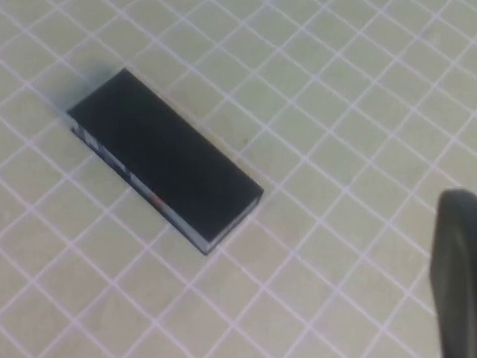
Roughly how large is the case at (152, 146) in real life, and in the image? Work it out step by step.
Real size ≈ 17.3 cm
Opposite edges: (93, 91), (236, 224)
Size in the image = √((236 - 93)² + (224 - 91)²) = 195 px
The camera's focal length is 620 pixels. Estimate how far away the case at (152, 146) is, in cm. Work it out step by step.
Depth = focal length · real size / size in the image = 620 · 17.3 / 195 = 55.0 cm
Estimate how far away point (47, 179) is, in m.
0.553
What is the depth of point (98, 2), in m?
0.651
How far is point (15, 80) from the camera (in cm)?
59.7
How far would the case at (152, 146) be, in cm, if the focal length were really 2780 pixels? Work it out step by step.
Depth = focal length · real size / size in the image = 2780 · 17.3 / 195 = 246.6 cm
